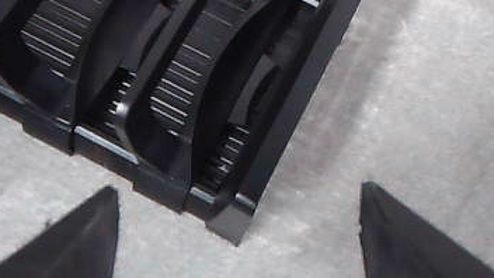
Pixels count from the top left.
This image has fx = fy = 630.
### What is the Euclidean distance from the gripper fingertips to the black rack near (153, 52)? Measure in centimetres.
9.9

